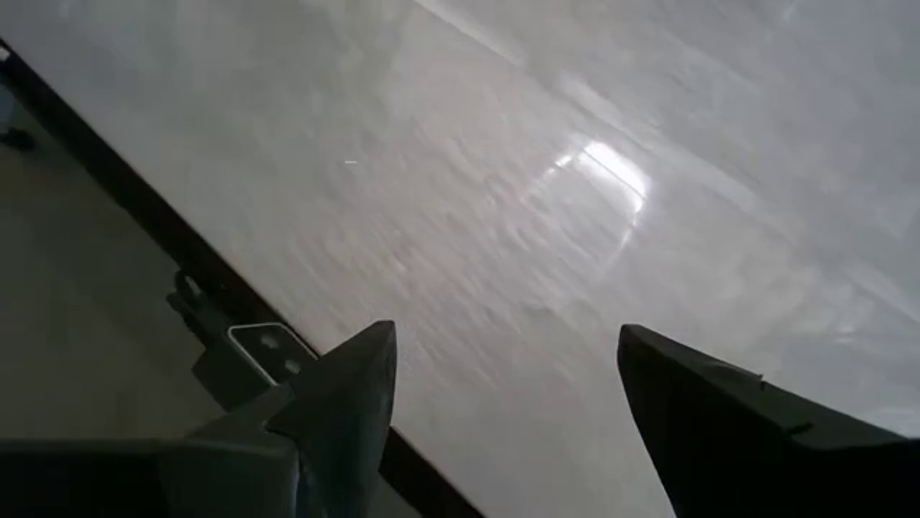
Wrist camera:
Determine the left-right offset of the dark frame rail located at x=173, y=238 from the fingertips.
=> 187 mm to the left or so.
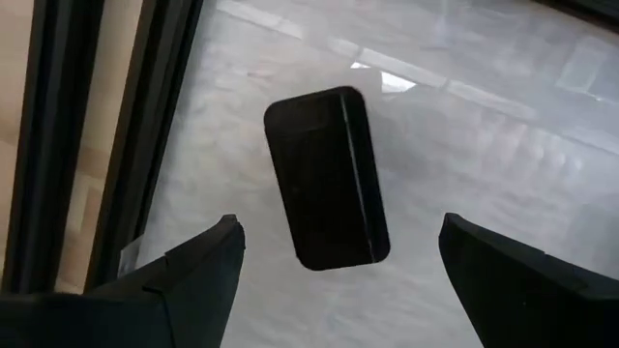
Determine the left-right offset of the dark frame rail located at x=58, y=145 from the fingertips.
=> 156 mm to the left or so.
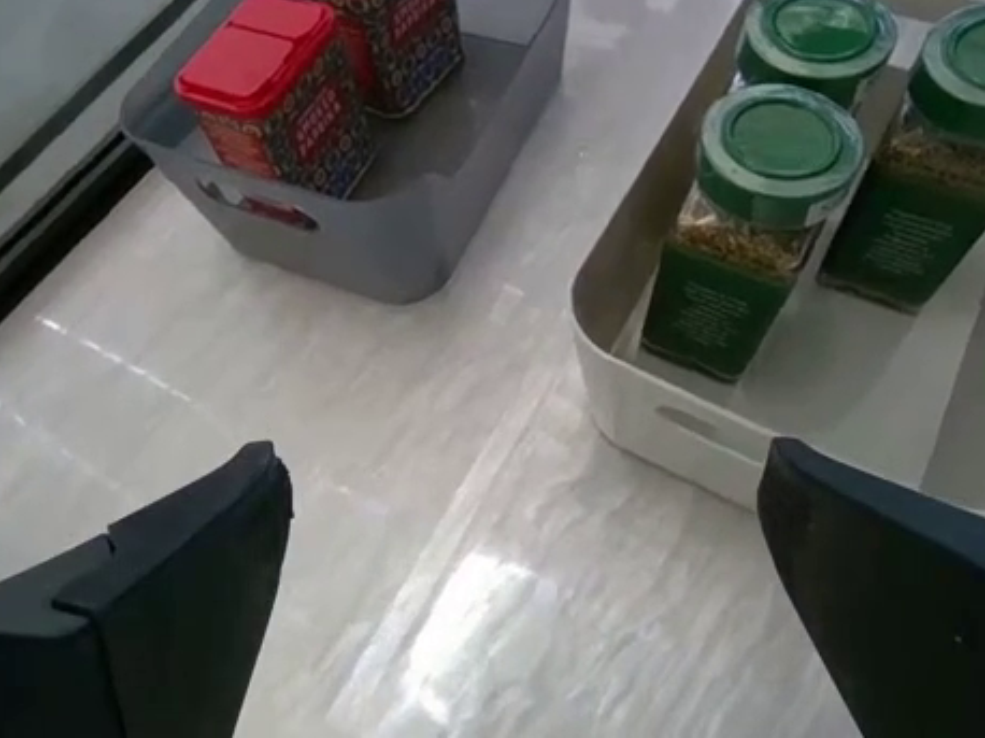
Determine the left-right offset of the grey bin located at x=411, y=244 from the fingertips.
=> 30 mm to the left or so.
